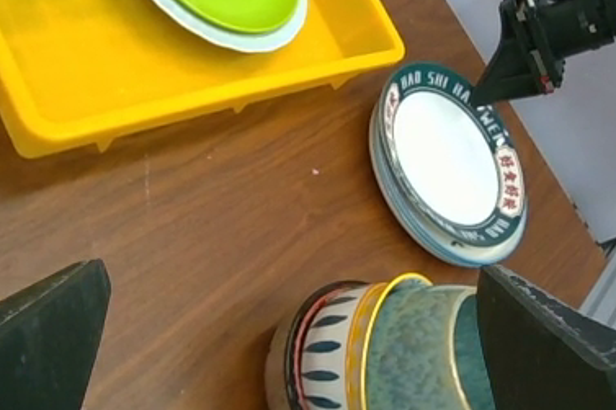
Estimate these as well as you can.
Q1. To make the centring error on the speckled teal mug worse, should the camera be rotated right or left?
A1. Left

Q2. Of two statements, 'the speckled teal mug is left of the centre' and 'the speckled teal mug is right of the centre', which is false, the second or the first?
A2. The first

